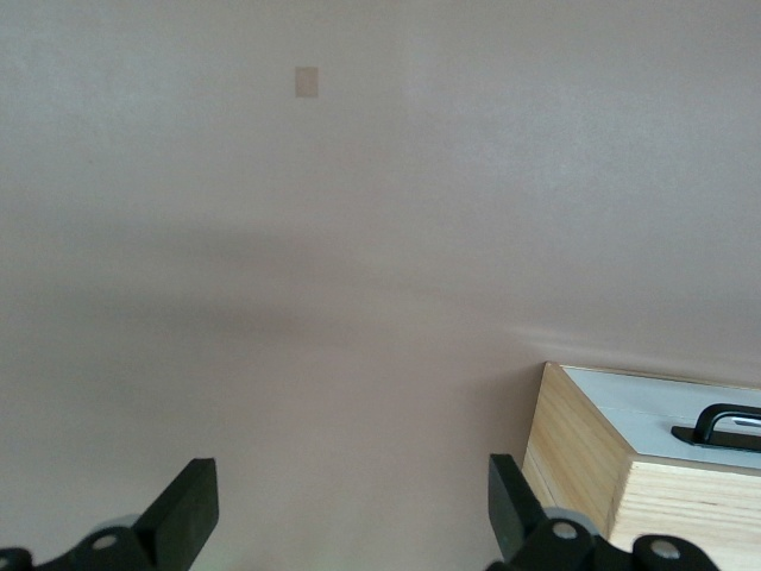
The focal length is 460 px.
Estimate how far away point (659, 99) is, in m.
0.477
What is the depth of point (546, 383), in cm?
53.9
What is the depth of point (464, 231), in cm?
51.2
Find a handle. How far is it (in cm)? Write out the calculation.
Pixel: (704, 434)
Endpoints: (715, 447), (719, 403)
Apparent span = √((719 − 715)² + (447 − 403)²) = 44 px
Actual span ≈ 3.7 cm
Depth = focal length × actual span ÷ apparent span = 460 × 3.7 ÷ 44 = 38.7 cm
